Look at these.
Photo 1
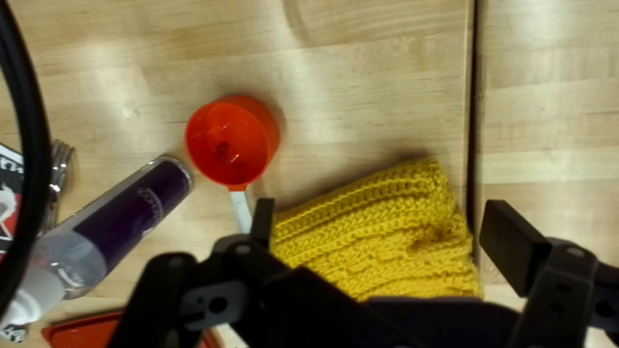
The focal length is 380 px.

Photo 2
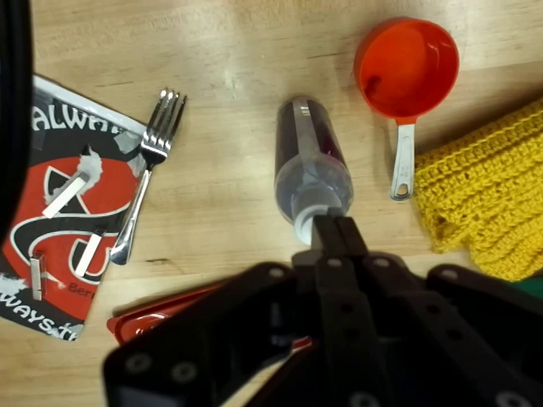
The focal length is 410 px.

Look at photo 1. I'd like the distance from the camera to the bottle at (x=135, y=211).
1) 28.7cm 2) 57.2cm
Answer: 1
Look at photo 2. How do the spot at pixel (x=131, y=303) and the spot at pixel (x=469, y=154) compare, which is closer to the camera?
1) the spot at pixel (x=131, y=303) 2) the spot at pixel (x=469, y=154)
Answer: 2
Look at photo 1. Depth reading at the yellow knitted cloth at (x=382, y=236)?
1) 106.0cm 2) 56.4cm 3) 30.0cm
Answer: 3
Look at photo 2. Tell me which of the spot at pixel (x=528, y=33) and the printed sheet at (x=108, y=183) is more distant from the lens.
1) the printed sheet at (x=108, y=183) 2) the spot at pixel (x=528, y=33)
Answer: 1
